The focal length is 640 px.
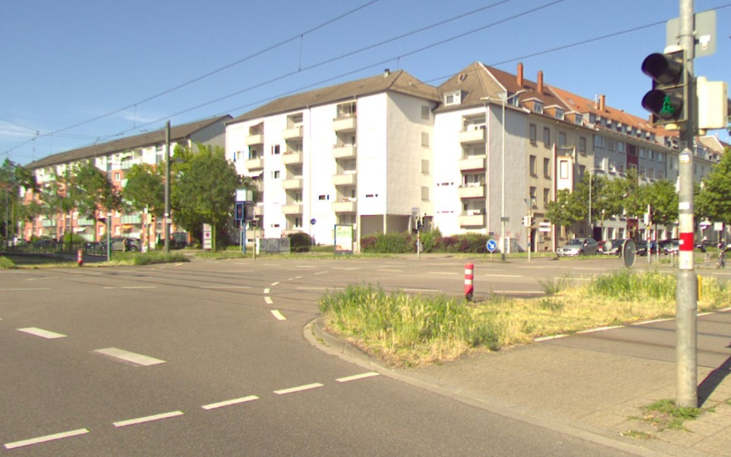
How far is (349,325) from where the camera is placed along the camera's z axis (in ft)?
30.1

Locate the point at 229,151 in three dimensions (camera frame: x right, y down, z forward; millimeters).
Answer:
(-16196, -8968, 78938)

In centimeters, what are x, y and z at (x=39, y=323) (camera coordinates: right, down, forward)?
(-556, 158, 1160)

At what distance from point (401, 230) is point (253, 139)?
20.5 metres

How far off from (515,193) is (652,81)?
59.7 m

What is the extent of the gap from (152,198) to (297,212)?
14375 mm

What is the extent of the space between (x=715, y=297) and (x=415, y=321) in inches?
292

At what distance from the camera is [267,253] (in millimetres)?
53974

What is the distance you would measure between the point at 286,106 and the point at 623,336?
229ft

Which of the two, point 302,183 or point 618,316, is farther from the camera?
point 302,183

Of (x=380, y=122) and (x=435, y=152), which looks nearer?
(x=380, y=122)

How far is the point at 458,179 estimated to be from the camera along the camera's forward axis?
204 ft

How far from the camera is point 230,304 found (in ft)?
46.7

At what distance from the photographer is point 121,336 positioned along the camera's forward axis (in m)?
9.74

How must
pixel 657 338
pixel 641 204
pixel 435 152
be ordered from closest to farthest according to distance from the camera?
pixel 657 338 → pixel 435 152 → pixel 641 204

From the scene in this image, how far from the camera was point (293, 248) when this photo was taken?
66057mm

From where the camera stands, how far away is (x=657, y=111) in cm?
476

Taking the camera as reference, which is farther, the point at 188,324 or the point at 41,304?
the point at 41,304

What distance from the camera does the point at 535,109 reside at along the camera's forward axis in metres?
66.8

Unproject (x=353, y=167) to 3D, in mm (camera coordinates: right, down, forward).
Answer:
(-1097, -5930, 64904)

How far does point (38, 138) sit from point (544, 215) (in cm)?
4790

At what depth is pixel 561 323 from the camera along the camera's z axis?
32.3ft

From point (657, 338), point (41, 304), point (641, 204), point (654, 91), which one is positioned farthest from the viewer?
point (641, 204)
